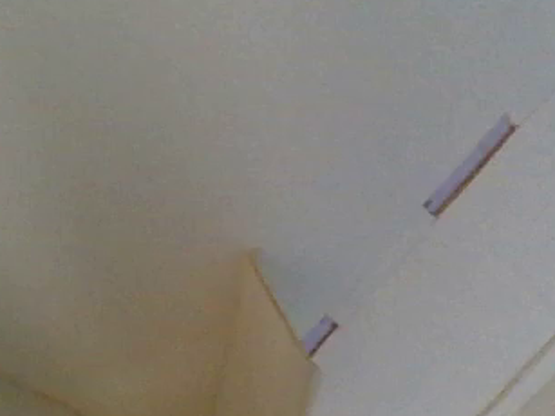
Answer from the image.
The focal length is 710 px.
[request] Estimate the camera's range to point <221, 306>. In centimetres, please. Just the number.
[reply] 12
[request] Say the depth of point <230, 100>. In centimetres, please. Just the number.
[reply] 10
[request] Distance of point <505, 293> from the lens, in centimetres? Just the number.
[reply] 14
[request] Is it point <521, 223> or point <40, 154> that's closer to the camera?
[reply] point <40, 154>
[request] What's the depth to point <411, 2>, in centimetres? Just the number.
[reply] 11
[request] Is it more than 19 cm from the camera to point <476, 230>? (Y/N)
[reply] N
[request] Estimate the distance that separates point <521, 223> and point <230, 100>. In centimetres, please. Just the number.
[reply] 6
